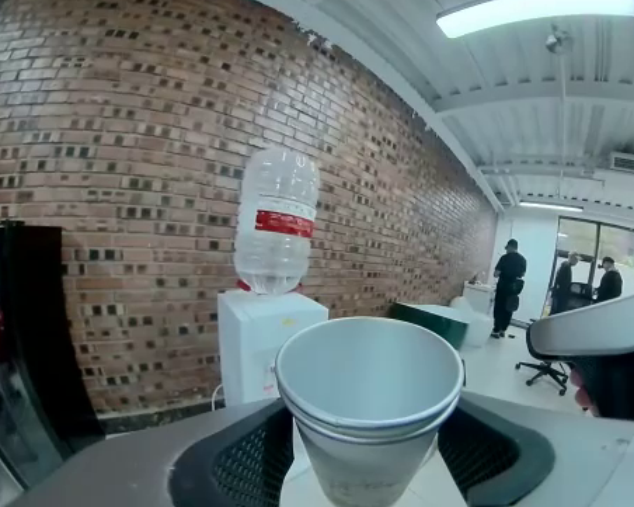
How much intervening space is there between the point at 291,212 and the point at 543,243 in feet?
16.301

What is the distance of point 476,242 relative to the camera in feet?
9.250

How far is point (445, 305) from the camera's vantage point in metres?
2.411

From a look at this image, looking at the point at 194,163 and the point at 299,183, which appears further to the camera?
the point at 194,163

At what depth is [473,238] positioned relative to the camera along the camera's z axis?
271.1 centimetres

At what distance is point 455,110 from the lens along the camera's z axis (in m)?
1.676

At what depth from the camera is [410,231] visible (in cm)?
176.7

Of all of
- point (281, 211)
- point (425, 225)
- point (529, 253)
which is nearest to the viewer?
point (281, 211)

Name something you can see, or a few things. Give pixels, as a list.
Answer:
- cup (371,406)

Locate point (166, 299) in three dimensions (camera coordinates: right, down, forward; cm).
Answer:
(-69.3, 18.7, 87.6)

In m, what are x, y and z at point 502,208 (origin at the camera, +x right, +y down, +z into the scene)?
(3.623, -1.044, 3.259)

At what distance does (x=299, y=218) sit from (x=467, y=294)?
3228 mm

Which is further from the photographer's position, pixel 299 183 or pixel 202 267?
pixel 202 267

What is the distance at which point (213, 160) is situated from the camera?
0.932 m

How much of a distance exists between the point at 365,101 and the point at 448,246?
1.816 meters

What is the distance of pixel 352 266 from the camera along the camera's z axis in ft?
4.771

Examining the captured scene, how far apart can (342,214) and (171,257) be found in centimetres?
97.0

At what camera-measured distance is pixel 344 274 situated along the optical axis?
4.653 feet
